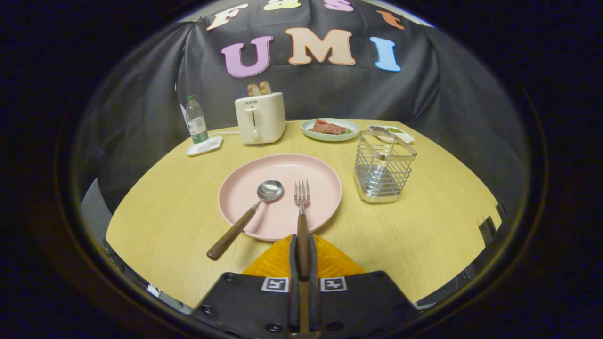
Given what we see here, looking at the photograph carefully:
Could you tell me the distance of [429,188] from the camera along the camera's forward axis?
25.7 cm

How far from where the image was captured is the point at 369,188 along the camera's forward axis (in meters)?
0.237

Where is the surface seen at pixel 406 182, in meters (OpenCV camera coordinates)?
(0.222, 0.017, 0.282)

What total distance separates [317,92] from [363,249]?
0.827 m

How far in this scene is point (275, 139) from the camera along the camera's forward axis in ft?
1.520

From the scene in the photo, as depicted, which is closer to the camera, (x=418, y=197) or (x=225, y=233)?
(x=225, y=233)

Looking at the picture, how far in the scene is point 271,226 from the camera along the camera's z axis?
0.209m

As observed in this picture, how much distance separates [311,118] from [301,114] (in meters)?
0.063

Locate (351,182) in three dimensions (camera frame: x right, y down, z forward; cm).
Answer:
(9.4, 1.6, 29.6)

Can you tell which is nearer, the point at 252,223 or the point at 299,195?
the point at 252,223

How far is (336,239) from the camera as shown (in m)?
0.189

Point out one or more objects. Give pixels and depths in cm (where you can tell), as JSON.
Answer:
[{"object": "spoon", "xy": [249, 213], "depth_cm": 19.4}, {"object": "desk", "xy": [414, 235], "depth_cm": 17.2}, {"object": "wire cutlery holder", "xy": [382, 167]}, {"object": "pink plate", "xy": [282, 165], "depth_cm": 34.1}]

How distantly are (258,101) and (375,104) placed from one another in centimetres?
66.9

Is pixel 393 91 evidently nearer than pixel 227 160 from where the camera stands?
No

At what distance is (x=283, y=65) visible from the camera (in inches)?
23.71

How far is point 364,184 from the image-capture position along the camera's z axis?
24.0 centimetres

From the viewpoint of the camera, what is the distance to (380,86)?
0.639m

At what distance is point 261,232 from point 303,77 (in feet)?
2.715
